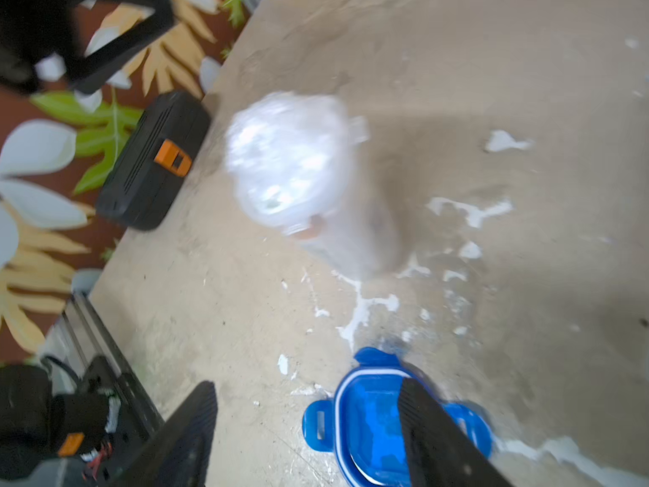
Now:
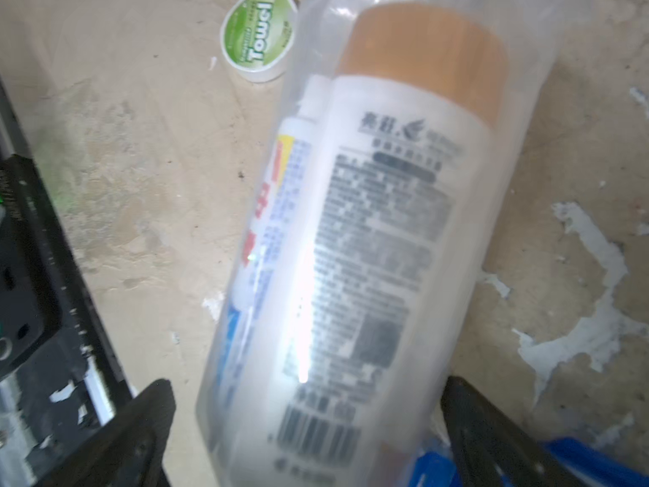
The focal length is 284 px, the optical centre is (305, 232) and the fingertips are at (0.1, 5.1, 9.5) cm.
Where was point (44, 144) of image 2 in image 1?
[136, 358]
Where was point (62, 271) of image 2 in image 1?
[151, 422]
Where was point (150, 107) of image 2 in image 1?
[181, 314]
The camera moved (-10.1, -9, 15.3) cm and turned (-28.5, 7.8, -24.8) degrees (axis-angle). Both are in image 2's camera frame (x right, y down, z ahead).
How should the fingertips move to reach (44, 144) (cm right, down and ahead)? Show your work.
In image 1: (136, 358)
Lens distortion: small
Corrected for the turn = (136, 358) rotated by (28.5, -7.8, 24.8) degrees = (75, 123)
Disparity in x = 75 − 44 = 31 px
Pixels from centre = 75 − 305 = -230 px
Depth = (focal length × move right − pixels from centre × move ahead) ÷ disparity = (284 × (-10.1) − (-230) × 15.3) ÷ 31 = (-2868.4 − (-3519)) ÷ 31 = 650.6 ÷ 31 = 21.0 cm
Right of the camera ≈ -19.3 cm
Down from the camera ≈ -6.1 cm
From the fingertips = (right, down, depth) − fingertips = (-19.3, -6.1, 21.0) − (0.1, 5.1, 9.5) = (-19.4, -11.2, 11.5) cm
Is that point where the fingertips would close? no
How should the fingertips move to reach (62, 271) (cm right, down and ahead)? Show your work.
In image 1: (151, 422)
Lens distortion: small, but non-square pixels can throw off triangulation
Estimated depth ≈ 18.7 cm
Right of the camera ≈ -16.1 cm
Down from the camera ≈ 2.4 cm
From the fingertips = (right, down, depth) − fingertips = (-16.1, 2.4, 18.7) − (0.1, 5.1, 9.5) = (-16.2, -2.7, 9.2) cm
Is that point where the fingertips would close? no
